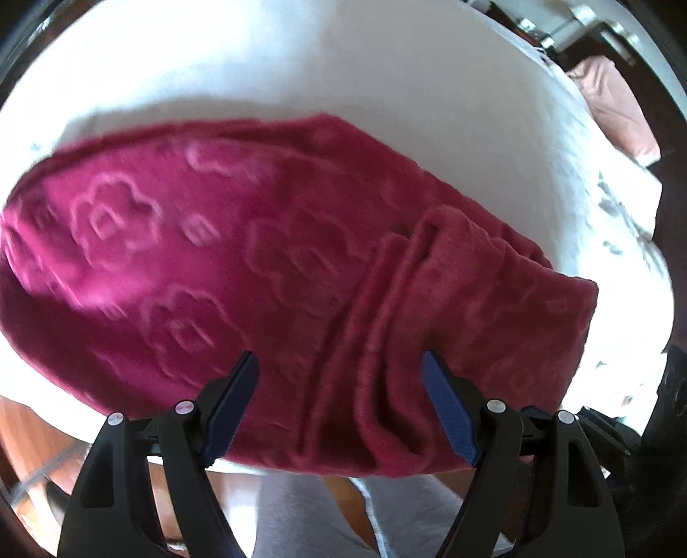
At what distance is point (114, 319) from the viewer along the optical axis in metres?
0.172
